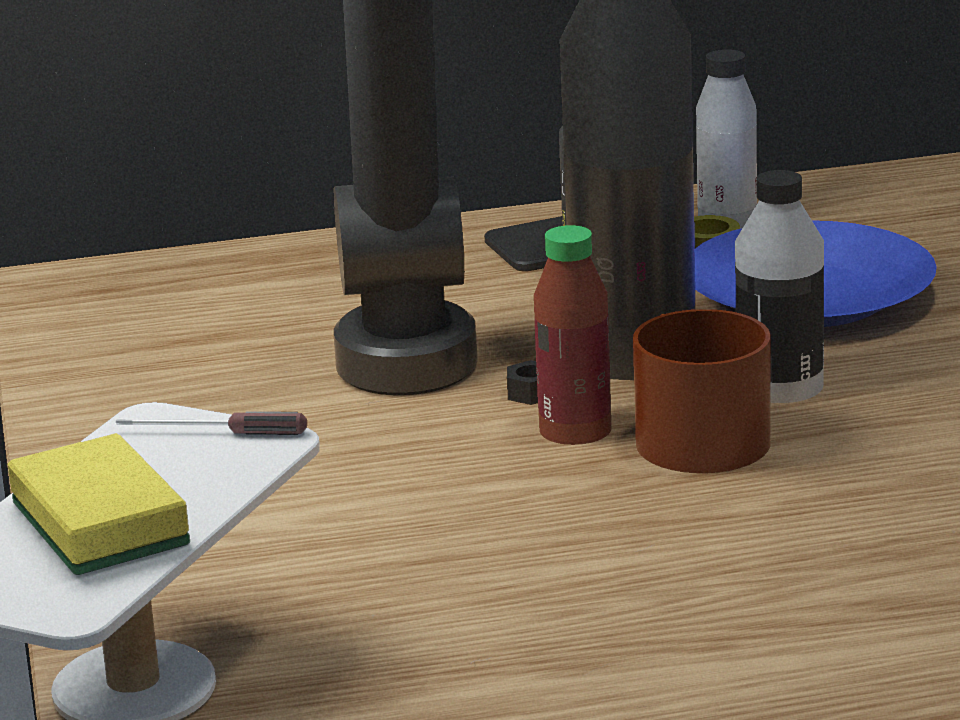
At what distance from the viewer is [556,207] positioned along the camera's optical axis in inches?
86.69

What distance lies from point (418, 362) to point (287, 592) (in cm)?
28.1

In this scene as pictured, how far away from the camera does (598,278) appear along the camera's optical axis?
1779mm

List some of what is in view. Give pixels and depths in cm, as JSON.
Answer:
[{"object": "screwdriver", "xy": [242, 422], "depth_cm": 157.2}, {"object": "bottle", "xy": [726, 140], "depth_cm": 210.5}]

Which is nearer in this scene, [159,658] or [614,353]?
[159,658]

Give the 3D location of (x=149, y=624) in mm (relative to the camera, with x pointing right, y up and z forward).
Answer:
(-184, -147, 1523)

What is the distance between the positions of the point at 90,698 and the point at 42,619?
0.479ft

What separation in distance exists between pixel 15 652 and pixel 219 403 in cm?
140.7

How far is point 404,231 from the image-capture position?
1.853 meters

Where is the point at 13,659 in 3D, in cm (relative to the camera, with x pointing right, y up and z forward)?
(-54.4, -35.0, 320.0)

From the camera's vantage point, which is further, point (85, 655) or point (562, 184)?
point (562, 184)

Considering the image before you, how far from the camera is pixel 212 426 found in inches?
62.64

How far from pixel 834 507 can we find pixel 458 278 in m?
0.325

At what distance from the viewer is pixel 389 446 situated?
5.965 ft

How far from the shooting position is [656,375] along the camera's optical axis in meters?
1.746

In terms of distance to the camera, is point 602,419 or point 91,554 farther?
point 602,419

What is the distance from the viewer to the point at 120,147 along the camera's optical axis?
93.57 inches

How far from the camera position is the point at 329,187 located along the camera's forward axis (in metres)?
2.431
